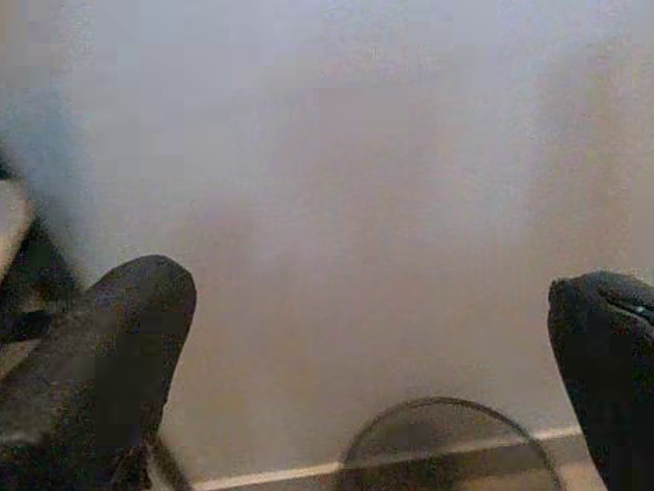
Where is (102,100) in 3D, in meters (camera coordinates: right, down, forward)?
(-0.181, -0.117, 0.460)

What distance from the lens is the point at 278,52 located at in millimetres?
450

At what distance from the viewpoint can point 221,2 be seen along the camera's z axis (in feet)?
1.374

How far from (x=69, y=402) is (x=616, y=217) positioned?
624mm

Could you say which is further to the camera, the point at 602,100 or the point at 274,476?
the point at 274,476

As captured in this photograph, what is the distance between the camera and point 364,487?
2.776 ft

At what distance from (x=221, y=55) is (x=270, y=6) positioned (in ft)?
0.178

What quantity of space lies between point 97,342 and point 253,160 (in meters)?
0.455

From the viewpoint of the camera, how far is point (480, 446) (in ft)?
2.774

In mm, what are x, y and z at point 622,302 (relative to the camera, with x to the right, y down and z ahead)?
(42, 8, 81)

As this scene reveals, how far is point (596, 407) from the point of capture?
8.5 centimetres

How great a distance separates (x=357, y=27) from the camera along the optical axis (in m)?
0.442

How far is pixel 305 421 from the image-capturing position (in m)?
0.806

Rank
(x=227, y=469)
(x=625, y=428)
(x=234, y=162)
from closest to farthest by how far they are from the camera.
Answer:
(x=625, y=428) < (x=234, y=162) < (x=227, y=469)

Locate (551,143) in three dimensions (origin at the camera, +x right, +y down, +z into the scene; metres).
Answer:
(0.207, -0.094, 0.530)

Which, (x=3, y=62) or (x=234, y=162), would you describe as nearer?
(x=3, y=62)

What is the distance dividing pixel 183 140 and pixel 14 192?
0.139m

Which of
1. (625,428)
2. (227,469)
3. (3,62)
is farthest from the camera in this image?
(227,469)

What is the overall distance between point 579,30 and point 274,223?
314 millimetres

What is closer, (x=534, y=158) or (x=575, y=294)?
(x=575, y=294)

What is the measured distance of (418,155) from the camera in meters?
0.528

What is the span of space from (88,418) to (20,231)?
407 millimetres

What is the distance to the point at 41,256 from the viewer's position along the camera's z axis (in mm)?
468
